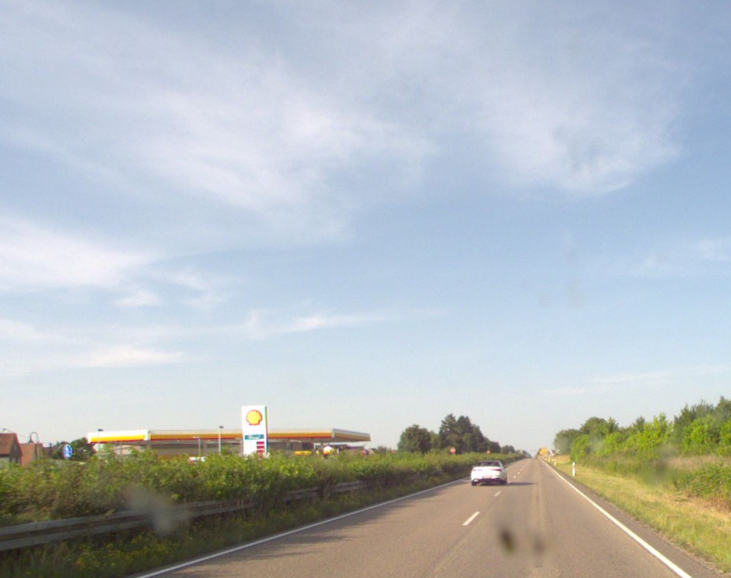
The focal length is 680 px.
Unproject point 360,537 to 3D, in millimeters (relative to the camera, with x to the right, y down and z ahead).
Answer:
(-134, 4825, 13353)

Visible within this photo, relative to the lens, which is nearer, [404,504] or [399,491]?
[404,504]

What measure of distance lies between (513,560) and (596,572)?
1665mm

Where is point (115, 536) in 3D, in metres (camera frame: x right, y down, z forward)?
(-3.81, 3.82, 11.20)

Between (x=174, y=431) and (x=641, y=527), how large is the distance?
72.7 m

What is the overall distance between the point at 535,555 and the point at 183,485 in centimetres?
630

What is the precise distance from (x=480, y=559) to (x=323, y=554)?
276cm

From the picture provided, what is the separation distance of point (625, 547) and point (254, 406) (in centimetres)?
5520

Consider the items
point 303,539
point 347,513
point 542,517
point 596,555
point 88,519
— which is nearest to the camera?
point 596,555

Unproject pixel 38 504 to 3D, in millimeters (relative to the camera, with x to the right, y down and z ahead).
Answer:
(-4383, 2986, 10256)

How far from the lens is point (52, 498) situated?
10204 millimetres

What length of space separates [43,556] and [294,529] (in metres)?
6.80

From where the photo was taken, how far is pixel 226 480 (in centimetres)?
1462

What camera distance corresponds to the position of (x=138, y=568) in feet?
33.2

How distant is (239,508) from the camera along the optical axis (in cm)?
1508

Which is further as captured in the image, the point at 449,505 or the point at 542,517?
the point at 449,505

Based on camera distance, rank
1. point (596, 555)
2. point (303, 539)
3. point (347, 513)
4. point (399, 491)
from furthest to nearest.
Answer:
point (399, 491) → point (347, 513) → point (303, 539) → point (596, 555)

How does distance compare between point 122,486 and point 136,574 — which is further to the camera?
point 122,486

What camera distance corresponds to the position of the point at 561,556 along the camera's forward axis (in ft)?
31.3

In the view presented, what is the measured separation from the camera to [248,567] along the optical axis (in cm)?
994

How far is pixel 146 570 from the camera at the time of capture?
10.4 meters

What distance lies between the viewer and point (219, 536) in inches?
514

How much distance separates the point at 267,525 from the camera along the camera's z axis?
14.9m
